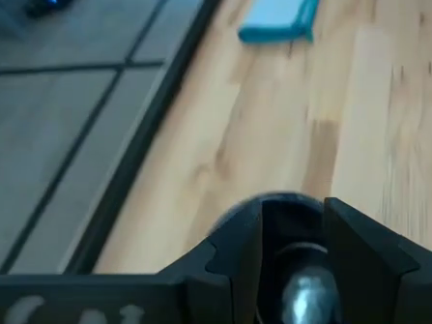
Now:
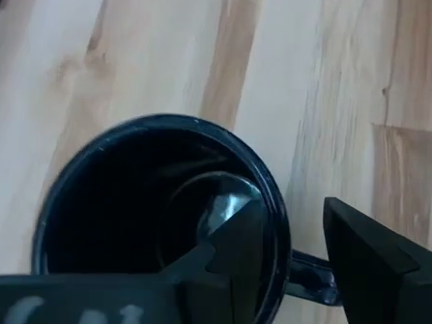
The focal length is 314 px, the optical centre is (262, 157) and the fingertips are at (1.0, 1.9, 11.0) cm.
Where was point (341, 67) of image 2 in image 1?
[409, 167]
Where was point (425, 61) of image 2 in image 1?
out of view
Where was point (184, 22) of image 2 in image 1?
[285, 139]
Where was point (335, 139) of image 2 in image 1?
[411, 222]
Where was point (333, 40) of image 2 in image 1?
[400, 147]
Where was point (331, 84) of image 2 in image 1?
[402, 180]
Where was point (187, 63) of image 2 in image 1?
[288, 166]
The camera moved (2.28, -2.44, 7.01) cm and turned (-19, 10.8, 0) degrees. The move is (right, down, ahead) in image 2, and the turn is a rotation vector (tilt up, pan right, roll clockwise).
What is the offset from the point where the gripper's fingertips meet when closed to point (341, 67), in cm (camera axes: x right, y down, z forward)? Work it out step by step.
Same point in image 1: (409, 167)
Lens distortion: small
With the camera's turn undone = (409, 167) rotated by (19, -10.8, 0) degrees = (346, 63)
Shift in x = 346 - 341 = 5 px, too small to triangulate
Depth ≈ 21.7 cm
Right of the camera = (x - centre x) · depth / focal length = (341 - 262) · 21.7 / 314 = 5.5 cm
Down from the camera = (y - centre y) · depth / focal length = (67 - 157) · 21.7 / 314 = -6.2 cm
From the fingertips = (right, down, depth) - fingertips = (5.5, -6.2, 21.7) - (1.0, 1.9, 11.0) = (4.5, -8.1, 10.7) cm
Is that point where the fingertips would close? no
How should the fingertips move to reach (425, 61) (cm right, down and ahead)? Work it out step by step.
Same point in image 1: out of view, so can't triangulate
Depth ≈ 21.0 cm
Right of the camera = (x - centre x) · depth / focal length = (425 - 262) · 21.0 / 314 = 10.9 cm
Down from the camera = (y - centre y) · depth / focal length = (61 - 157) · 21.0 / 314 = -6.4 cm
From the fingertips = (right, down, depth) - fingertips = (10.9, -6.4, 21.0) - (1.0, 1.9, 11.0) = (9.9, -8.3, 10.0) cm
Is that point where the fingertips would close? no
